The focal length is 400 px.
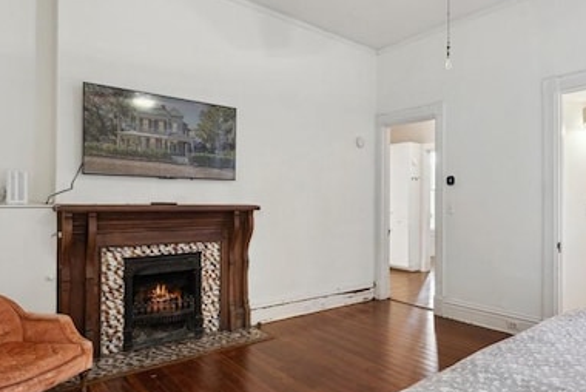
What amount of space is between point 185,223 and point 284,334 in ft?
4.45

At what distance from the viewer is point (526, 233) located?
3423 millimetres

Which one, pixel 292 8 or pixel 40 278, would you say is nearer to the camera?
pixel 40 278

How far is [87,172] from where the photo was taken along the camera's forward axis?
3.43 meters

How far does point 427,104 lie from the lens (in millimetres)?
4410

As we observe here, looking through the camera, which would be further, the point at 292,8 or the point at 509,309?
the point at 292,8

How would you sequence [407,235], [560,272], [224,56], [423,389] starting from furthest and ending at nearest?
1. [407,235]
2. [224,56]
3. [560,272]
4. [423,389]

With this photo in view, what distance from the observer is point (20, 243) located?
3.12 meters

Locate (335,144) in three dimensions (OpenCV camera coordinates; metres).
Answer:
(0.55, -0.62, 4.82)

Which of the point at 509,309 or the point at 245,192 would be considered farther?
the point at 245,192

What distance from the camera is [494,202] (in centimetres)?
371

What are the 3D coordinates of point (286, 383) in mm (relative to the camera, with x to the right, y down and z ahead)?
(-20, 1283, 2808)

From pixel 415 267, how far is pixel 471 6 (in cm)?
474

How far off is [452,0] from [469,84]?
82cm

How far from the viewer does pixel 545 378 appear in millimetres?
1227

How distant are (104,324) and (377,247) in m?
3.01

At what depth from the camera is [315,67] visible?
468cm

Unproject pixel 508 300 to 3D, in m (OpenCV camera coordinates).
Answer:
(2.07, 1.00, 3.54)

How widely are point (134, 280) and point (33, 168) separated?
43.8 inches

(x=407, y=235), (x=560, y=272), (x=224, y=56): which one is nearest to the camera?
(x=560, y=272)

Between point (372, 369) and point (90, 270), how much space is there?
223 centimetres

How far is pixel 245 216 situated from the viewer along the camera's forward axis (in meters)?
4.06

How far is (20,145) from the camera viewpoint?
3.46m
